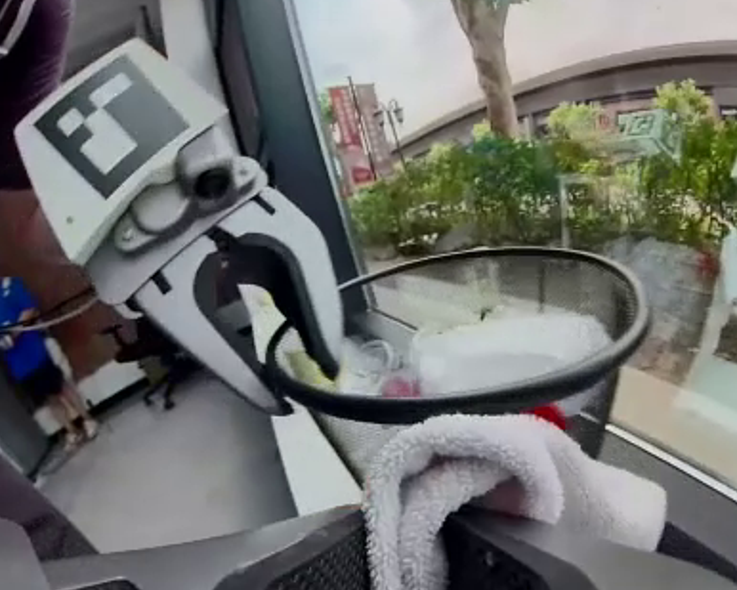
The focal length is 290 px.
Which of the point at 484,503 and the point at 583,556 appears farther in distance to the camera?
the point at 484,503

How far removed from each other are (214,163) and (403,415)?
5.05 inches

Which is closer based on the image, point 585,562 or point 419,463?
point 585,562

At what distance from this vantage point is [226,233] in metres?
0.145

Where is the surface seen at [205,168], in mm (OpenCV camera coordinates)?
(-70, -56, 118)

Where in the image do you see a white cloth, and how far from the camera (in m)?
(436, 508), 0.068 m

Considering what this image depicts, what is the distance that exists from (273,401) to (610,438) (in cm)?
34.7

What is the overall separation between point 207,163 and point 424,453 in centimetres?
14.2

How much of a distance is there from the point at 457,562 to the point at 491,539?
2.1 cm

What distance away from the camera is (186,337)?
0.406ft

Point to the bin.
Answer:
[627, 329]

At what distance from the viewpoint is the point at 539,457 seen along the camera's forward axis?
65 millimetres

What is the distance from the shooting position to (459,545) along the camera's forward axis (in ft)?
0.203

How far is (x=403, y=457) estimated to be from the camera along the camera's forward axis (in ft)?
0.260

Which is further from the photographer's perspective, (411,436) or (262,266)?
(262,266)

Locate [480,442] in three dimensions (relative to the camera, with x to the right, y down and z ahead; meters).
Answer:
(0.032, 0.042, 0.071)

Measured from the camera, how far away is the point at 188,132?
118 millimetres

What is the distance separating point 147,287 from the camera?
4.75 inches

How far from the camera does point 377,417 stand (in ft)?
0.293
